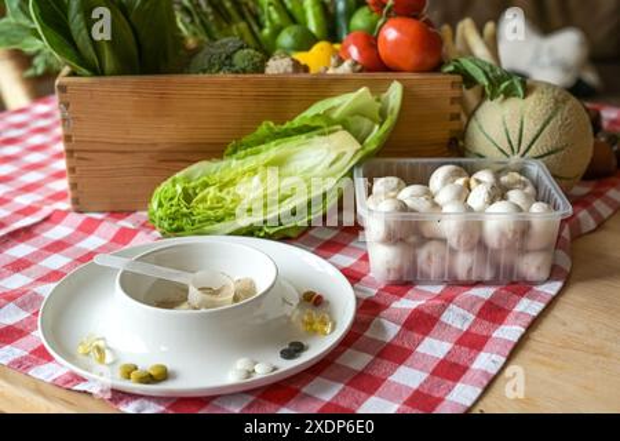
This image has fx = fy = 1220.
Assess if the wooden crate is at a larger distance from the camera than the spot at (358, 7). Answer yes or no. No
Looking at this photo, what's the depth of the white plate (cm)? Around 90.4 cm
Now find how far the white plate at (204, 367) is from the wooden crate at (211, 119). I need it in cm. Around 34.9 cm
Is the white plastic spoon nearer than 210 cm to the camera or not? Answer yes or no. Yes
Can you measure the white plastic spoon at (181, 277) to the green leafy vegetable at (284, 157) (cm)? Around 22.5 cm
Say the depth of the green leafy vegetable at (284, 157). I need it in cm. Around 115.6 cm
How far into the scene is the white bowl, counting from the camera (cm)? Around 90.7 cm
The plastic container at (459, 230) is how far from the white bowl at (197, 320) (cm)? Around 24.4 cm
